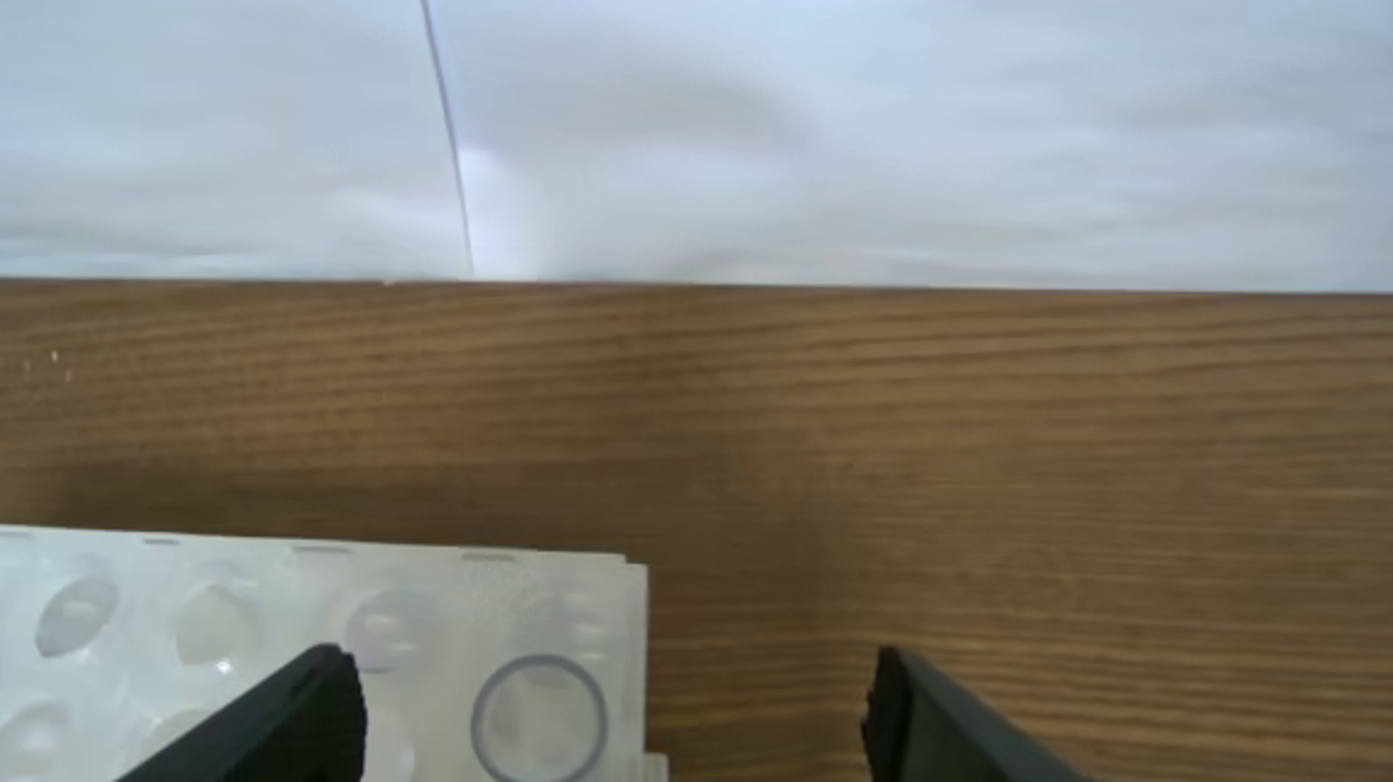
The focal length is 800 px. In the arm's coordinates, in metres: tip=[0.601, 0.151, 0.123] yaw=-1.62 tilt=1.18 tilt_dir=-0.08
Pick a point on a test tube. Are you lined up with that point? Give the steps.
Test tube: pixel (538, 721)
Going straight down, the gripper lands at: (618, 763)
Offset right in the picture ~ -0.013 m
Offset up in the picture ~ 0.006 m
Picture right, in the arm's axes = (cos(yaw), sin(yaw)) = (cos(-1.62), sin(-1.62)) = (-0.049, -0.999)
Picture up, in the arm's axes = (-sin(yaw), cos(yaw)) = (0.999, -0.049)
Move = offset right * picture right + offset up * picture up = -0.013 * (-0.049, -0.999) + 0.006 * (0.999, -0.049) = (0.007, 0.013) m
New position = tip + move = (0.601, 0.151) + (0.007, 0.013) = (0.608, 0.164) m
Distance to move = sqrt(0.007**2 + 0.013**2) = 0.015 m
Lined up (within 0.02 m)? 0.015 < 0.02, so yes
